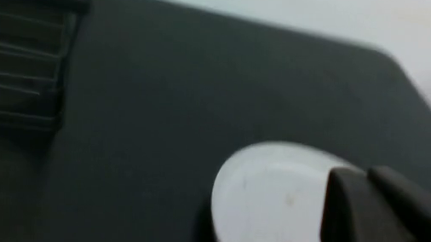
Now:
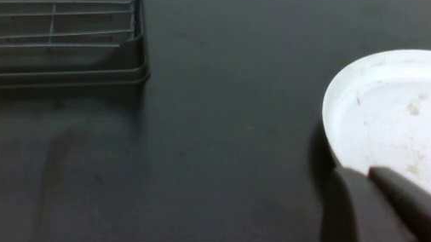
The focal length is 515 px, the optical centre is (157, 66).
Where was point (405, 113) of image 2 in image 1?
[282, 202]
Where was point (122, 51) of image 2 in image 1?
[40, 99]
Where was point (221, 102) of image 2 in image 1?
[124, 164]
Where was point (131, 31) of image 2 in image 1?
[54, 81]
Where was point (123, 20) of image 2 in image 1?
[48, 66]
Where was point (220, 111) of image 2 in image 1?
[121, 172]
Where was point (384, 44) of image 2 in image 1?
[277, 135]
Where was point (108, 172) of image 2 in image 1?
[2, 217]
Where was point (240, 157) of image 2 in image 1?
[131, 220]
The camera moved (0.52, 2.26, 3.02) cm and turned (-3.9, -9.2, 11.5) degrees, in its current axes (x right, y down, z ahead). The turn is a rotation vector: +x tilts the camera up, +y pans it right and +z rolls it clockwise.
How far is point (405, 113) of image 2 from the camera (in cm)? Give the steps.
Match in image 1: (282, 202)
Lens distortion: small
With the camera's turn undone = (282, 202) rotated by (3.9, 9.2, -11.5) degrees = (394, 135)
Parallax in y = 135 - 113 = 22 px
Pixels from centre = 135 - 66 = 69 px
Depth = (focal length * move down - pixels from centre * move ahead) / parallax = (515 * 2.26 - 69 * 3.02) / 22 = (1163.9 - 208.38) / 22 = 955.52 / 22 = 43.4 cm
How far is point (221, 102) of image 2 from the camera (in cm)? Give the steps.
Match in image 1: (124, 164)
Lens distortion: small
With the camera's turn undone = (124, 164) rotated by (3.9, 9.2, -11.5) degrees = (223, 125)
Parallax in y = 125 - 102 = 23 px
Pixels from centre = 125 - 66 = 59 px
Depth = (focal length * move down - pixels from centre * move ahead) / parallax = (515 * 2.26 - 59 * 3.02) / 23 = (1163.9 - 178.18) / 23 = 985.72 / 23 = 42.9 cm
